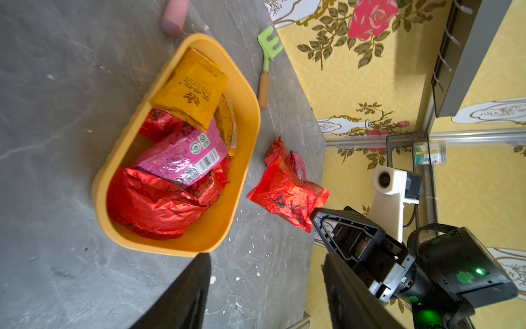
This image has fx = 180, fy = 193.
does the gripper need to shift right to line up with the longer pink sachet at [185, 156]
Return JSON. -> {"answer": false}
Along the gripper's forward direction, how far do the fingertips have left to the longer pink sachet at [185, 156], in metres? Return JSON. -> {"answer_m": 0.124}
